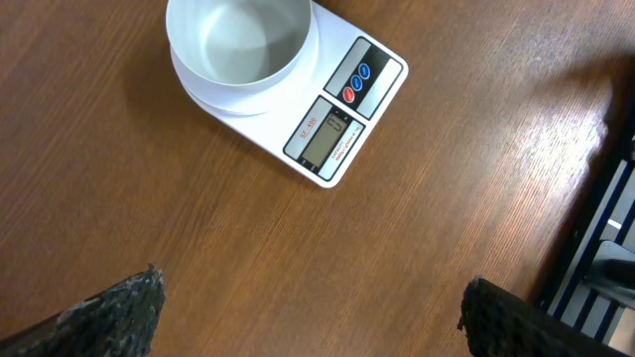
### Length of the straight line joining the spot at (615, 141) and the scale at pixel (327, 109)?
29.8 centimeters

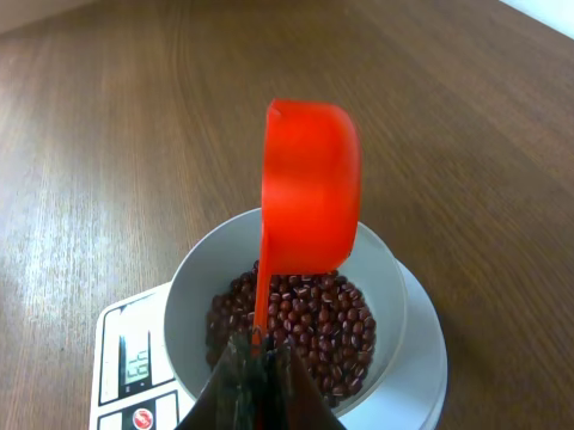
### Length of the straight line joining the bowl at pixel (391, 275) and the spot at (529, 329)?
11.9 centimeters

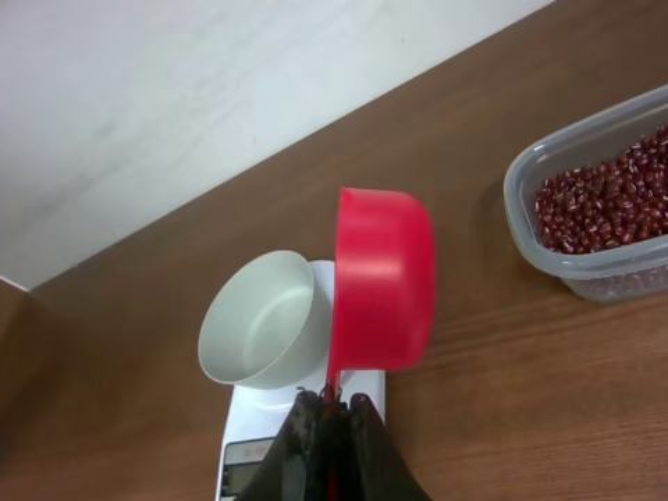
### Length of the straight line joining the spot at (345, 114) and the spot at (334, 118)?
1.8 centimeters

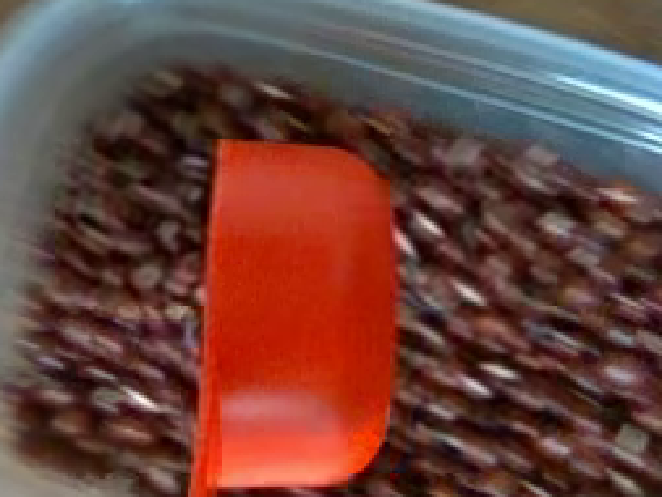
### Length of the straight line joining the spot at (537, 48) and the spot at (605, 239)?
4.1 centimeters

